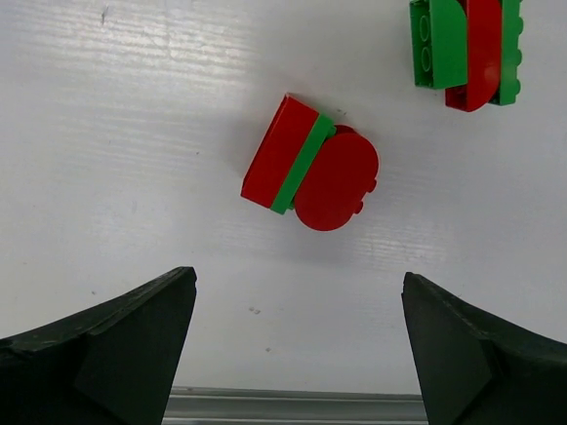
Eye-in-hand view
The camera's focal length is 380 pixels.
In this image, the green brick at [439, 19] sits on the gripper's right.
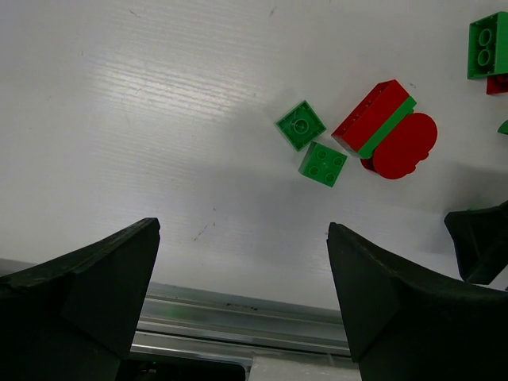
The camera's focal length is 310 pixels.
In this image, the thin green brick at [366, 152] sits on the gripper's right.
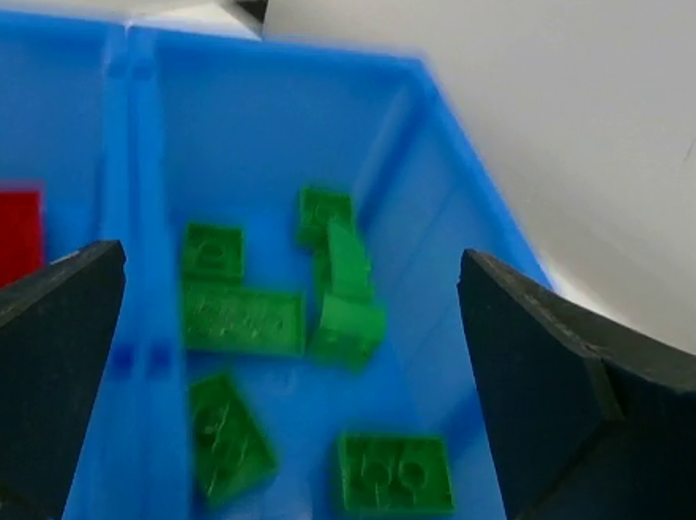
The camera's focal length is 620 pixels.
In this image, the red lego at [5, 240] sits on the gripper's left.
